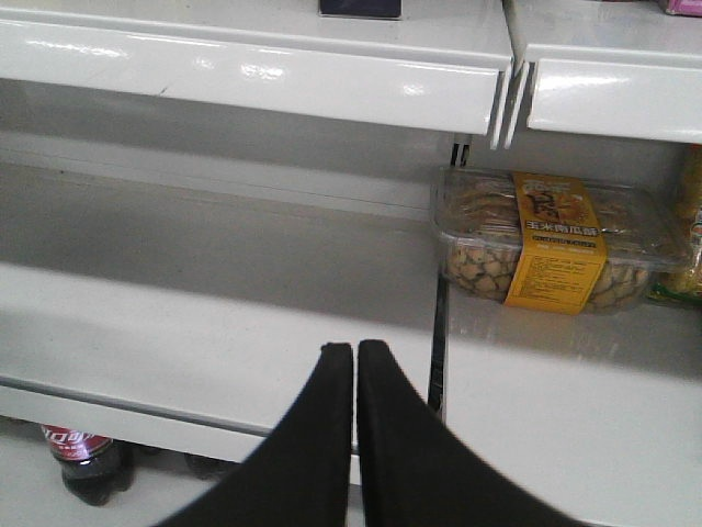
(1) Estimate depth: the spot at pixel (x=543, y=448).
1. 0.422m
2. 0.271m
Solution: 1
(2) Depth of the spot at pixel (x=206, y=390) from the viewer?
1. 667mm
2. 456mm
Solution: 2
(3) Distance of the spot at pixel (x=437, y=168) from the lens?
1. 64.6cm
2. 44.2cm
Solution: 1
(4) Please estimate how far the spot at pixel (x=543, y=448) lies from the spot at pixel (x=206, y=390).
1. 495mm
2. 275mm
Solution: 2
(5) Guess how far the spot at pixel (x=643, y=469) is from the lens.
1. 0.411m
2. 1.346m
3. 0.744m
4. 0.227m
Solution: 1
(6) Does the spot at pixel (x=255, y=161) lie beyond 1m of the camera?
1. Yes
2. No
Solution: 2
